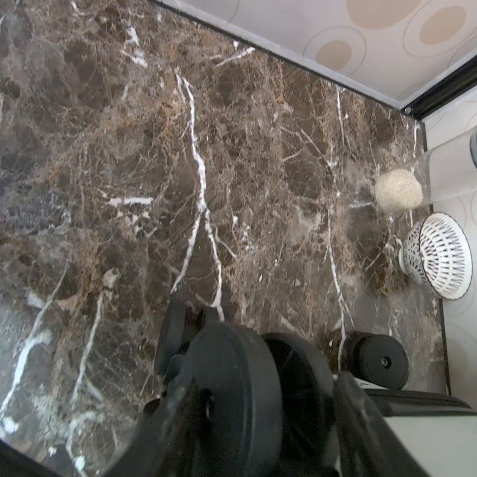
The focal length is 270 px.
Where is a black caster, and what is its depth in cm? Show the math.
Location: (379, 363)
Opposite edges: (349, 361), (408, 361)
Size in the image = 408 - 349 = 59 px
Physical size ≈ 6.8 cm
Depth = focal length * physical size / size in the image = 270 * 6.8 / 59 = 31.1 cm
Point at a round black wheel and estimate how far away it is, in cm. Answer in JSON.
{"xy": [227, 361], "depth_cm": 8.7}
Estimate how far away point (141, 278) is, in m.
0.257
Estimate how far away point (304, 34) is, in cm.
41.6
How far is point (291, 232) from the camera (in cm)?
33.7
